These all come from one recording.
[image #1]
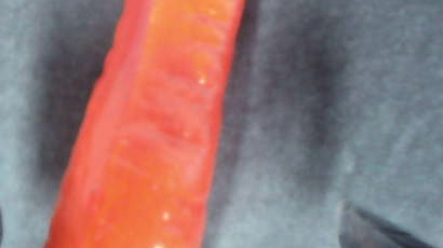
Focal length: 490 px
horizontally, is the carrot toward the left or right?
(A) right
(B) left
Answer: (B)
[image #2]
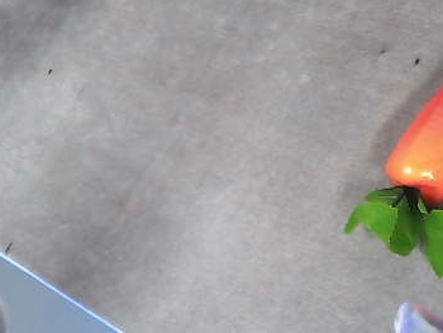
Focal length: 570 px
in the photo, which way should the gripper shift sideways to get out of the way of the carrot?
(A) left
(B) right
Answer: (A)
